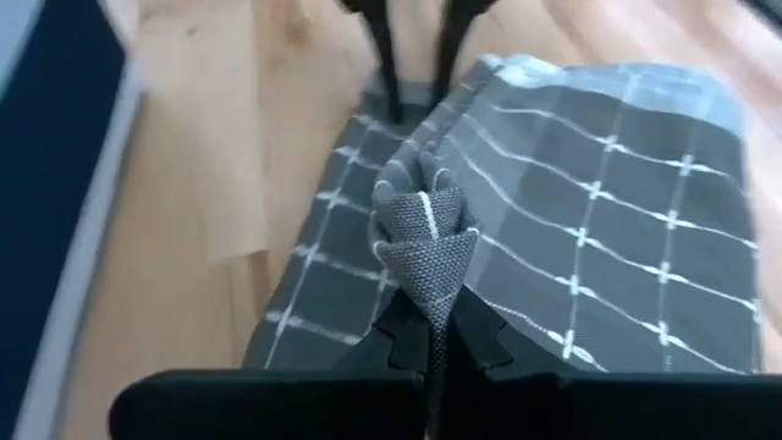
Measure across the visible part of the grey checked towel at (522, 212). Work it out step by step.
True size ≈ 22.2 cm
Edge pixels: (312, 211), (749, 215)
Apparent size = √((749 − 312)² + (215 − 211)²) = 437 px
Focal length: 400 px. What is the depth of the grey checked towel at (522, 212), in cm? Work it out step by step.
Depth = focal length × true size ÷ apparent size = 400 × 22.2 ÷ 437 = 20.3 cm
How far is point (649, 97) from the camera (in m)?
0.225
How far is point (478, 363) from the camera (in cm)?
6.2
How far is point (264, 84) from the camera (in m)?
0.275
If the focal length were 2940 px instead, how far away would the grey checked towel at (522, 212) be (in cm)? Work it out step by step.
Depth = focal length × true size ÷ apparent size = 2940 × 22.2 ÷ 437 = 149.4 cm
